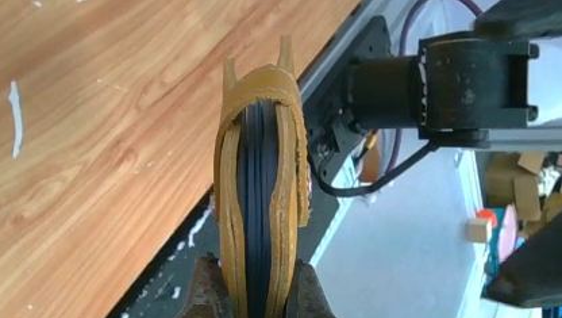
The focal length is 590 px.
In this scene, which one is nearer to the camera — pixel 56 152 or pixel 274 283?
pixel 274 283

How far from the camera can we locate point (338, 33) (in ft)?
1.775

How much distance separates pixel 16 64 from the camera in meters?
0.261

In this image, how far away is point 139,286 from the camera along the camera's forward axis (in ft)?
1.064

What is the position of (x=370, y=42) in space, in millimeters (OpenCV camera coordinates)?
(84, -108, 560)

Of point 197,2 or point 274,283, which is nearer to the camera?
point 274,283

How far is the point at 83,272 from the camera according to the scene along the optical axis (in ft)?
0.951

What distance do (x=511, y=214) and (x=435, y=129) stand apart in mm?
3915

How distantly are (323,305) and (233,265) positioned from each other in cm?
1.8

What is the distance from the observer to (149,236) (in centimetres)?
32.9

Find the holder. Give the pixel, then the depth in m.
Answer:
(261, 160), 0.113 m

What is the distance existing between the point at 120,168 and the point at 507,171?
426.2 centimetres

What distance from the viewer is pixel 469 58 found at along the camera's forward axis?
0.440m

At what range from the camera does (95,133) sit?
29.7 centimetres

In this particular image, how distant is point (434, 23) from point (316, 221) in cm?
37.8

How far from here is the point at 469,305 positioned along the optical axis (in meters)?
0.926

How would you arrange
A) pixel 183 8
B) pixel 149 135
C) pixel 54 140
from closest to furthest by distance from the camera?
pixel 54 140
pixel 149 135
pixel 183 8

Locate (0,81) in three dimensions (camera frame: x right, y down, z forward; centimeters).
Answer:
(-12.2, -3.3, 25.4)
